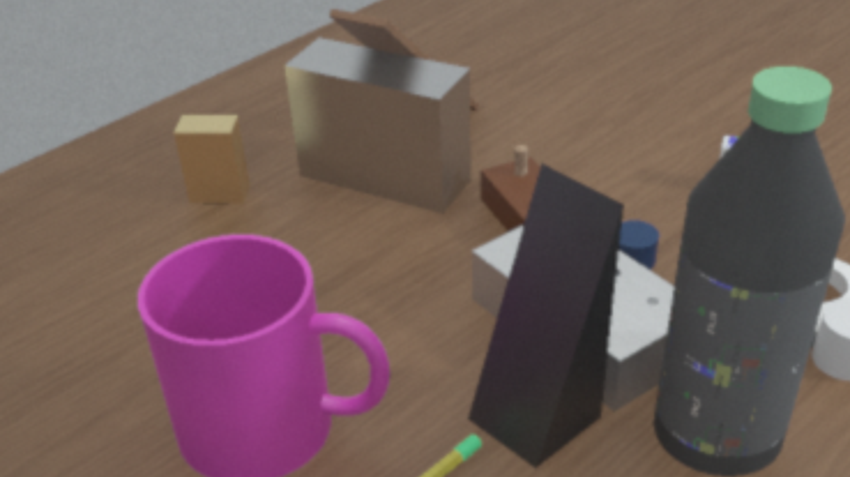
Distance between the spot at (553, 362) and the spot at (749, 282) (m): 0.107 meters
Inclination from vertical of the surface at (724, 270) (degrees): 0°
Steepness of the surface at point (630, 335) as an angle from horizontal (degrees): 0°
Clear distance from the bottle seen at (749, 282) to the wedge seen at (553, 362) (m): 0.027 meters
